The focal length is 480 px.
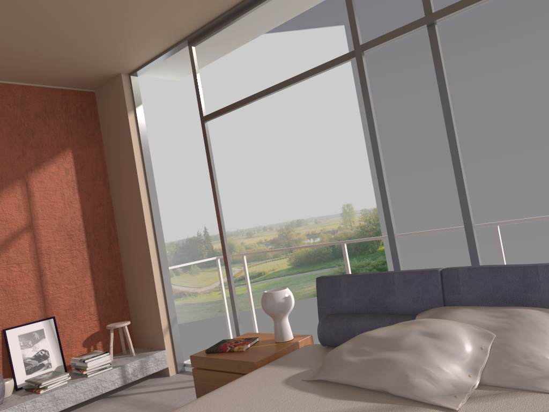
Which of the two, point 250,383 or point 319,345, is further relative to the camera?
point 319,345

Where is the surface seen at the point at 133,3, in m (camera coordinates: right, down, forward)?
(-1.06, -1.52, 3.58)

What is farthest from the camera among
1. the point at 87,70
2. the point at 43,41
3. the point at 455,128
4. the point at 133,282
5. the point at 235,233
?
the point at 235,233

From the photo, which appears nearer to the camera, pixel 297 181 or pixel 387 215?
pixel 387 215

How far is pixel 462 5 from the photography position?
8.92 feet

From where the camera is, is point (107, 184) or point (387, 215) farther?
point (107, 184)

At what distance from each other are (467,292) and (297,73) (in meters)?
21.5

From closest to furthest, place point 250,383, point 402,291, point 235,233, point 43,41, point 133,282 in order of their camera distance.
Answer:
point 250,383 → point 402,291 → point 43,41 → point 133,282 → point 235,233

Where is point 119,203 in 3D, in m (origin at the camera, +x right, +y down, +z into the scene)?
(-1.69, -0.03, 5.19)

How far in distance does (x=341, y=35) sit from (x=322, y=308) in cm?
2228

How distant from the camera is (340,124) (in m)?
22.9

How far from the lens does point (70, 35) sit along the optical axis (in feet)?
12.9

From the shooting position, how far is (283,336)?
313cm

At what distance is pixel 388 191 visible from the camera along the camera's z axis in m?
3.16

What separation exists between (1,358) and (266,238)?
58.8 feet

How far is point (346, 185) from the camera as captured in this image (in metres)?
22.8

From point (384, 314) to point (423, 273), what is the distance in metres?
0.31

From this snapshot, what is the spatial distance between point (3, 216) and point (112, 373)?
5.85ft

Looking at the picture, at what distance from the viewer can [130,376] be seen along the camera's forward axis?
14.8 ft

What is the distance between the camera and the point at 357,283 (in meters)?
2.85

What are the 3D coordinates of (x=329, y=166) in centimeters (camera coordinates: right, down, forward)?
(262, -191, 2271)

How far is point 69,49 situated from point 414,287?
352 centimetres

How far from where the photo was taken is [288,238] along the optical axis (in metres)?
22.2
